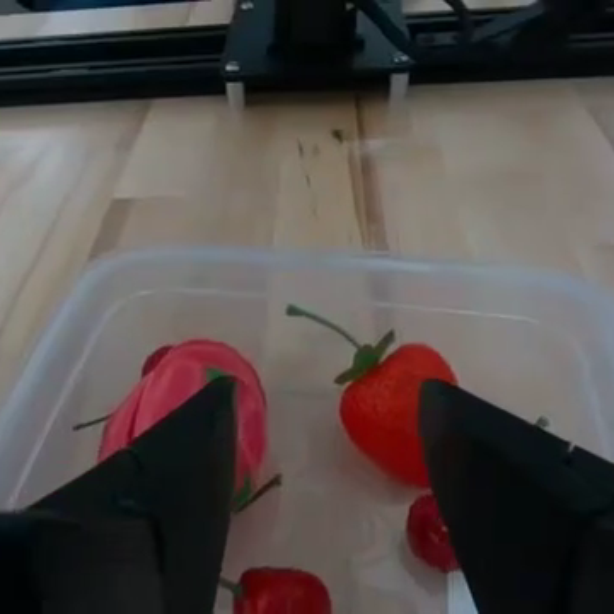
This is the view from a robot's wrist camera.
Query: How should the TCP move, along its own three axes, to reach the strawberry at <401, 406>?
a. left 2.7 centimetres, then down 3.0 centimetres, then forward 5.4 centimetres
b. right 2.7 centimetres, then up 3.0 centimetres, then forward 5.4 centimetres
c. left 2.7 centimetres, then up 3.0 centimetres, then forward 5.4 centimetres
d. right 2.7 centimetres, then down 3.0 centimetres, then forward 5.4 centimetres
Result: d
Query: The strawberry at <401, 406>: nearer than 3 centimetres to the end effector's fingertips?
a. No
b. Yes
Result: a
